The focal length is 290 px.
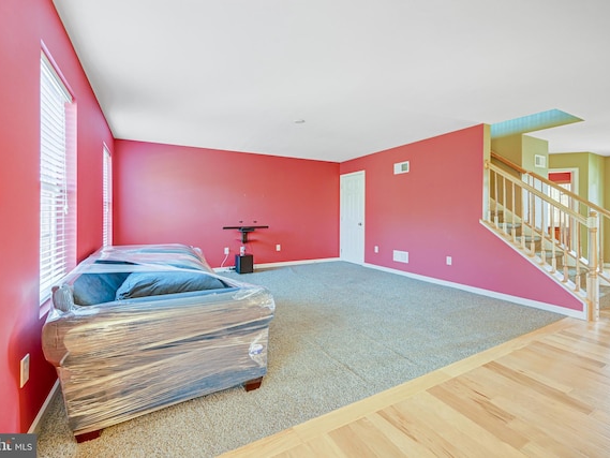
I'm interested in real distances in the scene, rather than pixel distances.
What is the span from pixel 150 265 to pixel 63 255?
24.1 inches

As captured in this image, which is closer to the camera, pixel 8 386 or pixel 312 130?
pixel 8 386

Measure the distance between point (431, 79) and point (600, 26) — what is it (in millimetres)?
1060

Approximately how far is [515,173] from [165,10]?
15.7 feet

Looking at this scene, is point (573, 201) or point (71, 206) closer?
point (71, 206)

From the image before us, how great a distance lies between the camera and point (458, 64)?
7.58 feet

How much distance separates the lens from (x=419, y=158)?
4.65 m

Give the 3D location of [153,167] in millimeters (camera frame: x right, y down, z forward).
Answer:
(-2549, -1029, 4818)

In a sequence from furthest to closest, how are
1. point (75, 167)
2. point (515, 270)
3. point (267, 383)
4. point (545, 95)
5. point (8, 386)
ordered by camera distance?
point (515, 270)
point (545, 95)
point (75, 167)
point (267, 383)
point (8, 386)

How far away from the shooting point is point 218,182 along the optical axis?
531 centimetres

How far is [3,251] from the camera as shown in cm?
113

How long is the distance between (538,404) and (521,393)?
10 centimetres

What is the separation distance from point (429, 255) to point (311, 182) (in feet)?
9.41

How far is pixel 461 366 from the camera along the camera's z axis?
1.98m

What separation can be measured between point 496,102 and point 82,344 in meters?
3.97

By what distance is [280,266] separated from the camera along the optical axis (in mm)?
5774

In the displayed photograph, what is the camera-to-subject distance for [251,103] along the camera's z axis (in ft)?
10.3

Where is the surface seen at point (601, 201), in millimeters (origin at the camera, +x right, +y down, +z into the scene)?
(5971, -562, 5758)

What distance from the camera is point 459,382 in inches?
70.2

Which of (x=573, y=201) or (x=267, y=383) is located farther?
(x=573, y=201)

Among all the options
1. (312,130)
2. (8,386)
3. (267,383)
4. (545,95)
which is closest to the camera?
(8,386)

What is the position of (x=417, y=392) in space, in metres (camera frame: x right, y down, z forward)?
(0.66, 0.96, 1.69)

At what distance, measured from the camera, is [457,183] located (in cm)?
410
